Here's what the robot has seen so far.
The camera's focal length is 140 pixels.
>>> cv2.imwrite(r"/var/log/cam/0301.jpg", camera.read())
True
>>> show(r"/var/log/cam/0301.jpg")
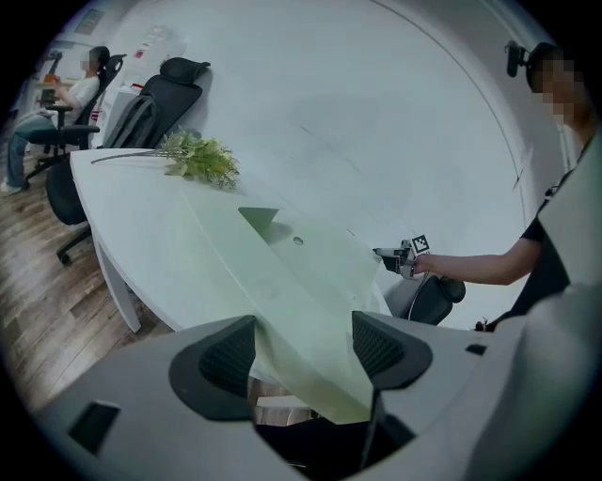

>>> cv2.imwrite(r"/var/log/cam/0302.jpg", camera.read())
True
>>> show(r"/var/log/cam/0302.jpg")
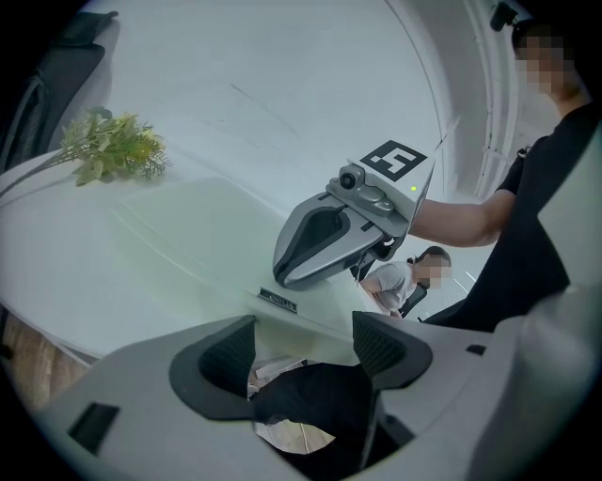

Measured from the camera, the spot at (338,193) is 152 mm away.
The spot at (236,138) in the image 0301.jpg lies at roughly 548 mm from the camera.
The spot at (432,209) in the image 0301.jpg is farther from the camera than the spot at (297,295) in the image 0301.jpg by 462 mm.
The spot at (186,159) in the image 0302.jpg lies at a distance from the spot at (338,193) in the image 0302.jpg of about 566 mm.
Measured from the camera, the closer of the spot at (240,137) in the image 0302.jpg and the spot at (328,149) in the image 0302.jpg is the spot at (240,137) in the image 0302.jpg.
